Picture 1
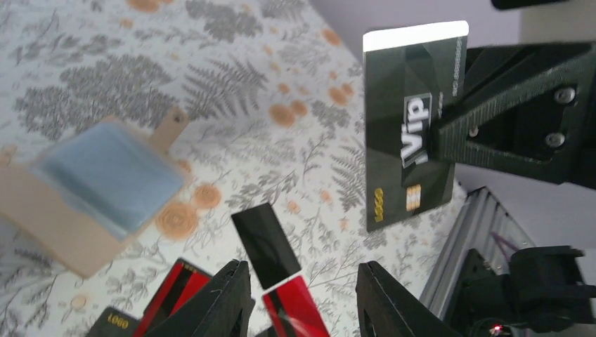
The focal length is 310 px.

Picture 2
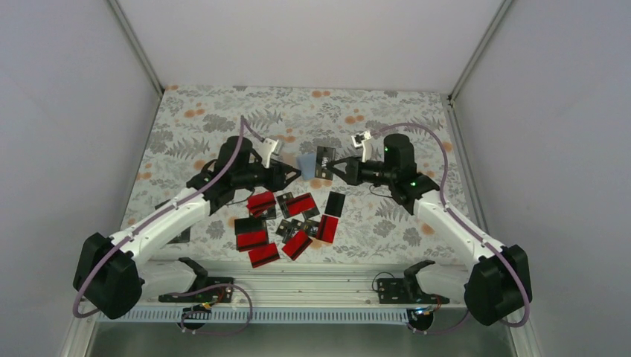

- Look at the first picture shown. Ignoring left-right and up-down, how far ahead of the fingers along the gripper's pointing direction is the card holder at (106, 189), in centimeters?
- 15 cm
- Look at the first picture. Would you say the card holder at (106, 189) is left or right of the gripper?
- left
